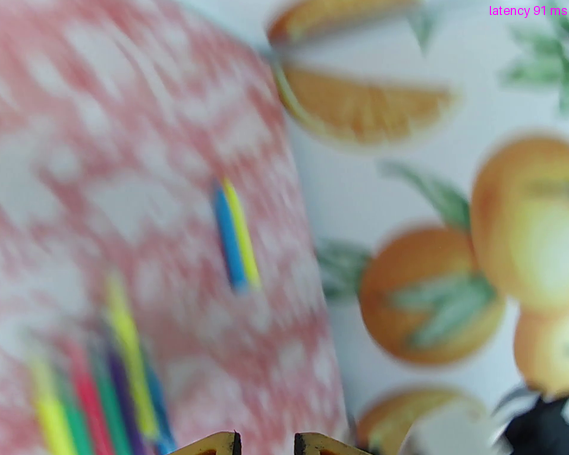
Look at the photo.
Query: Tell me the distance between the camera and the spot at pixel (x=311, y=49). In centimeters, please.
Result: 69.4 centimeters
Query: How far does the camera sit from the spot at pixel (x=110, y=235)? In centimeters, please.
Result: 28.5 centimeters
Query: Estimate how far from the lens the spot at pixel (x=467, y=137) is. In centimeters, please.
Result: 61.8 centimeters
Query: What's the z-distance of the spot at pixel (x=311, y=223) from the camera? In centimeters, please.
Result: 73.2 centimeters
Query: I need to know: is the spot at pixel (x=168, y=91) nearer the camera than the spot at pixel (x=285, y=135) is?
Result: yes
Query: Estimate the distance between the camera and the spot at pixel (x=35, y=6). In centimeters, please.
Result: 23.5 centimeters
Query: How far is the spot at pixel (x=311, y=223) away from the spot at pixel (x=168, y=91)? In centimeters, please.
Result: 40.3 centimeters
